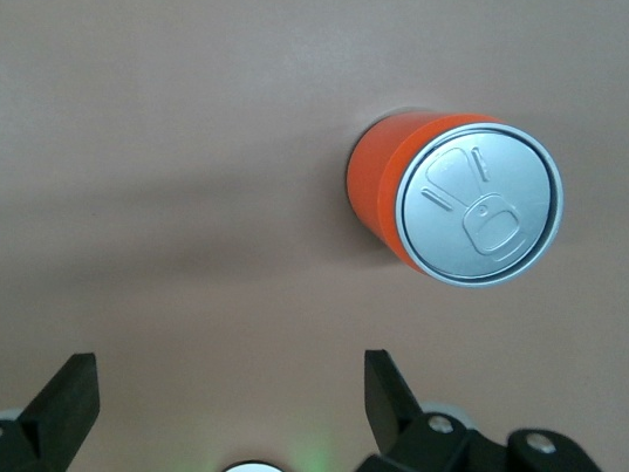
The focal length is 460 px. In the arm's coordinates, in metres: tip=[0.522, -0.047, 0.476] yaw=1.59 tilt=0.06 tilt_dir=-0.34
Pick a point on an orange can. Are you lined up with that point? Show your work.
Orange can: pixel (460, 191)
Where the gripper would land: (257, 177)
Error right in the image ~ 0.201 m
Error up in the image ~ 0.011 m, after correcting for the viewing angle (in raw pixels, the point is below the landing spot)
Image right, in the arm's axes = (cos(yaw), sin(yaw)) = (cos(1.59), sin(1.59)) = (-0.019, 1.000)
Image up, in the arm's axes = (-sin(yaw), cos(yaw)) = (-1.000, -0.019)
Move = error right * image right + error up * image up = 0.201 * (-0.019, 1.000) + 0.011 * (-1.000, -0.019) = (-0.015, 0.201) m
Target = tip + move = (0.522, -0.047) + (-0.015, 0.201) = (0.507, 0.154) m
Distance to move = sqrt((-0.015)**2 + 0.201**2) = 0.202 m
Lined up (within 0.02 m)? 0.202 >= 0.02, so no
